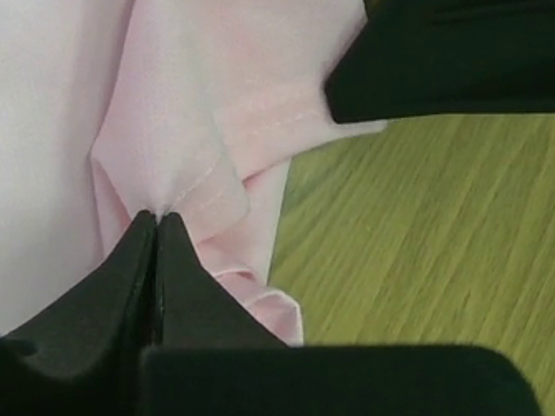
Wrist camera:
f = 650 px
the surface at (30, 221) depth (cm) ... 16.0
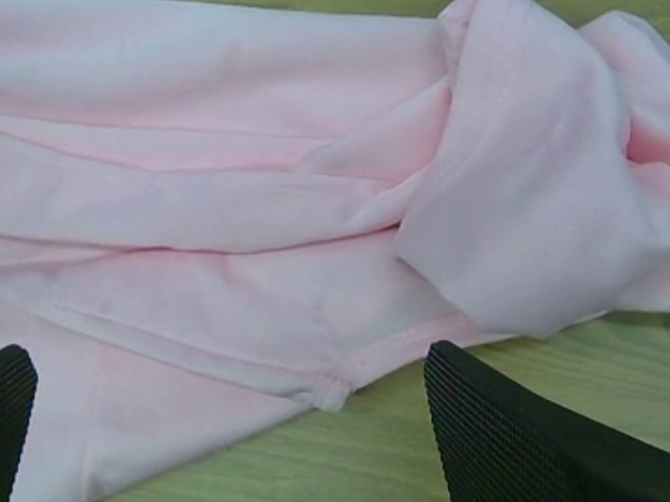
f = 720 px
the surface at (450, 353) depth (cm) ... 14.1
